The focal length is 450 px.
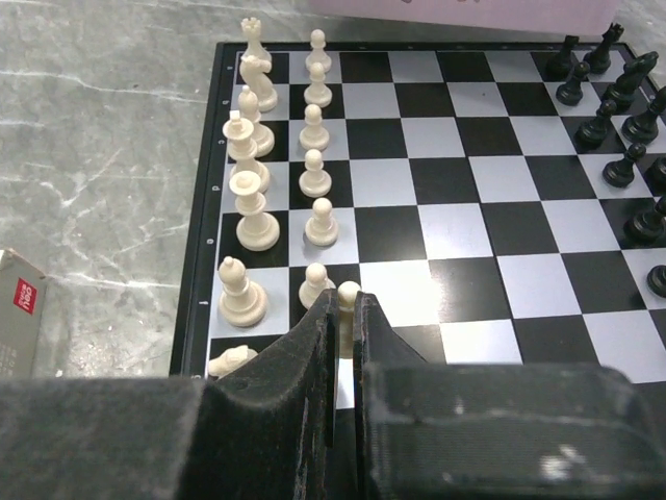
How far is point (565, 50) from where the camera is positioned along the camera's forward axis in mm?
281

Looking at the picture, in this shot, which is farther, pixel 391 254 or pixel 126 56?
pixel 126 56

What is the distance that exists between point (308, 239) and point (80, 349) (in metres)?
0.109

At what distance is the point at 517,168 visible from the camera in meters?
0.236

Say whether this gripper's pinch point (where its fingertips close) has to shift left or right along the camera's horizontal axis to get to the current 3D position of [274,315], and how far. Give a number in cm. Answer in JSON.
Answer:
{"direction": "left", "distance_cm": 3.0}

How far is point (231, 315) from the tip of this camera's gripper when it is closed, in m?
0.058

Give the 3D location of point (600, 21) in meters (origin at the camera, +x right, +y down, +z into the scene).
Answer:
(0.161, -0.138, 0.257)

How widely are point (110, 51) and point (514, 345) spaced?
1.030 ft

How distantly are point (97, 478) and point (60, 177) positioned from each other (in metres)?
0.265

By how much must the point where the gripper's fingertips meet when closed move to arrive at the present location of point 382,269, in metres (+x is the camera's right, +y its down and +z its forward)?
(0.017, -0.009, 0.054)

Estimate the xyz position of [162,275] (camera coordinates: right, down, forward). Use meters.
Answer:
(-0.081, 0.012, 0.222)

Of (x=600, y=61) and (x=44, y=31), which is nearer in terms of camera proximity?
(x=600, y=61)

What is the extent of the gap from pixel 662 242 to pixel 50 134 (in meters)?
0.338

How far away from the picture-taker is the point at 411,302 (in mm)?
194

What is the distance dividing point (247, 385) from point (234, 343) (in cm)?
11.6

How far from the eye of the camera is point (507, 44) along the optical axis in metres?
0.295

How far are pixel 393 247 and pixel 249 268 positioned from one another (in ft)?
0.217

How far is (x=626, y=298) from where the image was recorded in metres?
0.194

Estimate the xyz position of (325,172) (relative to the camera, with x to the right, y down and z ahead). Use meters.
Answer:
(-0.004, -0.039, 0.227)

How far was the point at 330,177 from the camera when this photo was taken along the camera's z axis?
0.761 feet

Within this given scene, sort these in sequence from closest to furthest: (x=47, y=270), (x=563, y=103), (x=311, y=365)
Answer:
(x=311, y=365) < (x=47, y=270) < (x=563, y=103)

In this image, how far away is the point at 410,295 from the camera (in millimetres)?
196

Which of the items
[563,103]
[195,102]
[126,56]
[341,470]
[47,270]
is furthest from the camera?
[126,56]

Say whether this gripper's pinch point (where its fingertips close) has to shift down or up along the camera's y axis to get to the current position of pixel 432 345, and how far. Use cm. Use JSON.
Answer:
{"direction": "down", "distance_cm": 2.1}

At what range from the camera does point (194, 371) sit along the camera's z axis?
180mm

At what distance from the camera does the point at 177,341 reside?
0.188 metres
